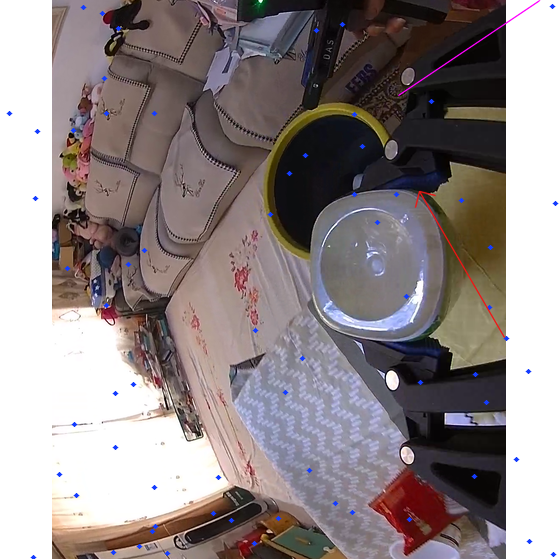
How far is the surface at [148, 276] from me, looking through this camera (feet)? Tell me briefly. I'd say 5.8 ft.
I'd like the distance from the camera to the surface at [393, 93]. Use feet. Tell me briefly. About 2.6 ft.
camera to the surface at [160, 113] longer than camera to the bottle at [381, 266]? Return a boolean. True
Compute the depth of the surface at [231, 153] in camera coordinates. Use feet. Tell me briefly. Approximately 3.3 ft.
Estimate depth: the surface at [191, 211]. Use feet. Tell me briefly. 4.1 ft.
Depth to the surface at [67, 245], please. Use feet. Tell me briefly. I'd say 6.0 ft.
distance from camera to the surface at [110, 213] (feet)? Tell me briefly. About 5.8 ft.
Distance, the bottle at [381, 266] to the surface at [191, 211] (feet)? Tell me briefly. Around 4.3 ft, point to point.
